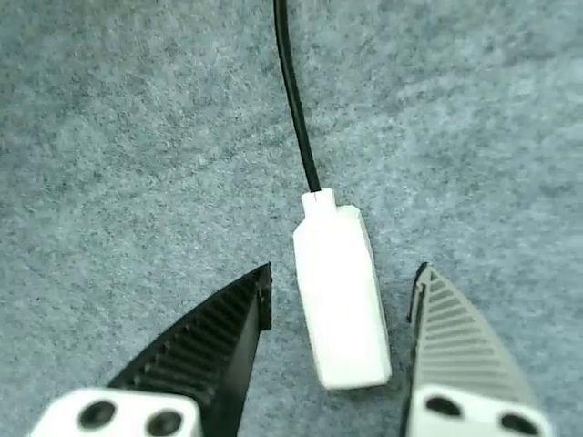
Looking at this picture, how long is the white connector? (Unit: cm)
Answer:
Probably 5.9 cm.
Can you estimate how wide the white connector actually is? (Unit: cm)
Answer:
2.3 cm or so.
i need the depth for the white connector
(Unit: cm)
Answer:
Looks like 12.1 cm.
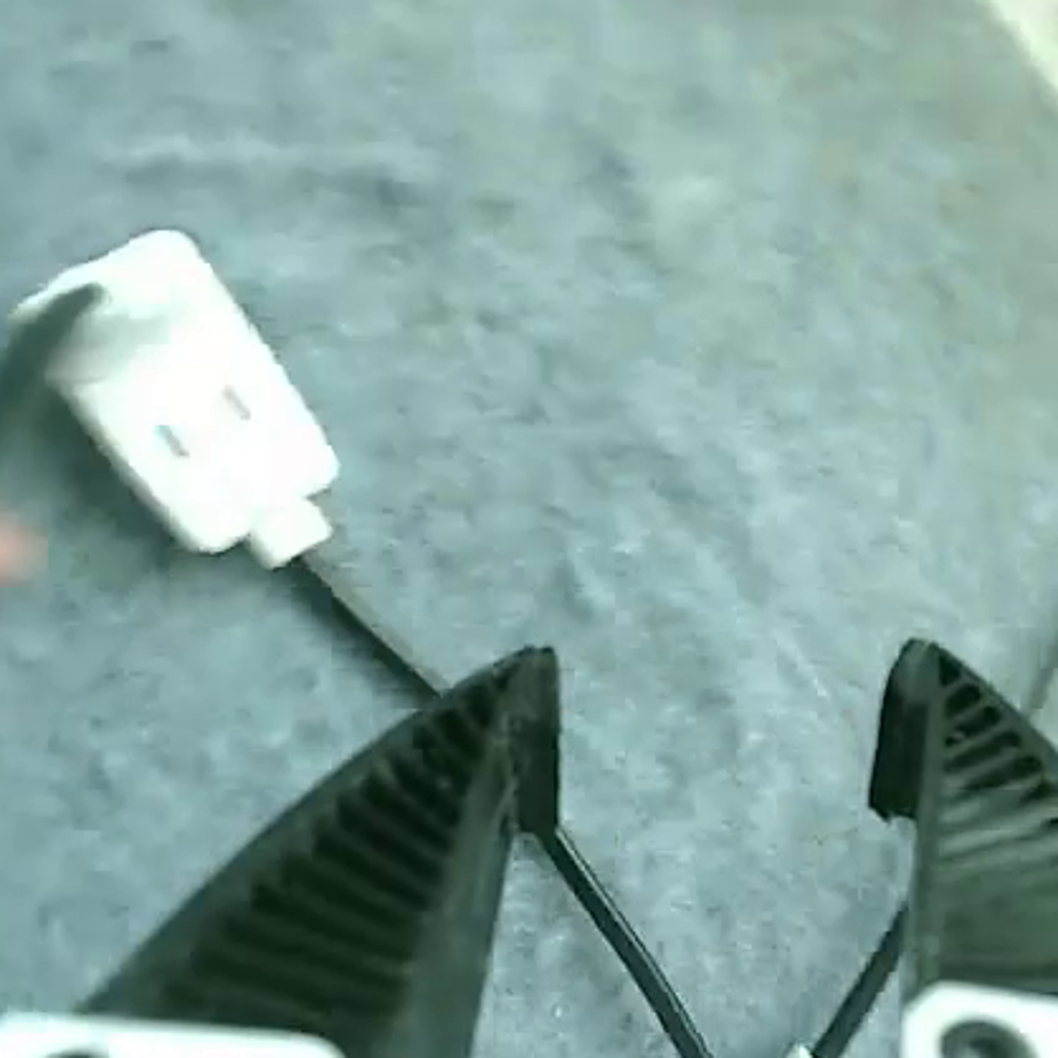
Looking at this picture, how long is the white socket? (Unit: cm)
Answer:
Probably 5.9 cm.
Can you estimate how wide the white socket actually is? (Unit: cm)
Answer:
3.1 cm or so.
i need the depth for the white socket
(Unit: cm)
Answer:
Looks like 18.7 cm.
